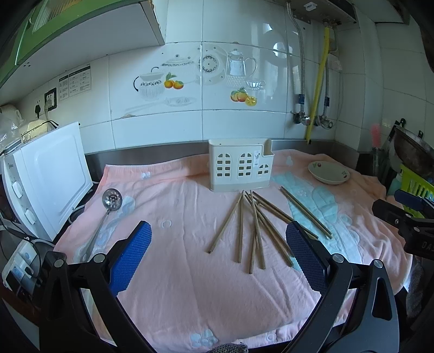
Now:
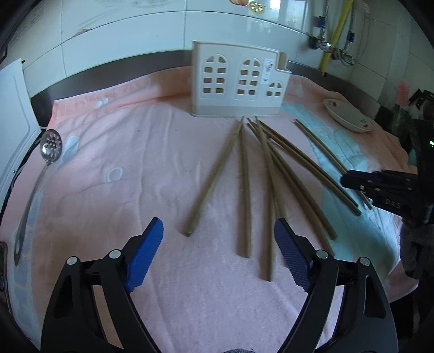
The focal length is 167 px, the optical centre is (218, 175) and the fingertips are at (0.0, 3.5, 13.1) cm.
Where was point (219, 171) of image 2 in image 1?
[226, 223]
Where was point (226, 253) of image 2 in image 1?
[228, 261]
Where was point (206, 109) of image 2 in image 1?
[219, 186]
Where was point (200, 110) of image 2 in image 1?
[215, 187]
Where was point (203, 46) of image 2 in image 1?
[215, 147]
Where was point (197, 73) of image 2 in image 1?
[212, 164]
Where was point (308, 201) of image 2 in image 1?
[278, 238]
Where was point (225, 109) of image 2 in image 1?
[231, 186]
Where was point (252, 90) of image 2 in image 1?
[248, 172]
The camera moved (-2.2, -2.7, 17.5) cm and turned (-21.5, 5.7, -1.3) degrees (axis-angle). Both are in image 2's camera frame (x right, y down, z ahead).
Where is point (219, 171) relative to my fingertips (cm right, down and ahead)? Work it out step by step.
Same point in image 1: (226, 223)
Lens distortion: too large to triangulate
Depth: about 20.7 cm
Right of the camera = (x - centre x) * depth / focal length = (219 - 218) * 20.7 / 167 = 0.1 cm
Down from the camera = (y - centre y) * depth / focal length = (171 - 175) * 20.7 / 167 = -0.5 cm
From the fingertips = (right, down, depth) - fingertips = (0.1, -0.5, 20.7) - (0.0, 3.5, 13.1) = (0.1, -4.0, 7.6) cm
Between the fingers? no
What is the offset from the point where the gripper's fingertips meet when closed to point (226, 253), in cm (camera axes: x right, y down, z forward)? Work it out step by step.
Same point in image 1: (228, 261)
Lens distortion: too large to triangulate
Depth: about 14.2 cm
Right of the camera: about 0.7 cm
Down from the camera: about 7.2 cm
From the fingertips = (right, down, depth) - fingertips = (0.7, 7.2, 14.2) - (0.0, 3.5, 13.1) = (0.7, 3.7, 1.1) cm
Between the fingers? no
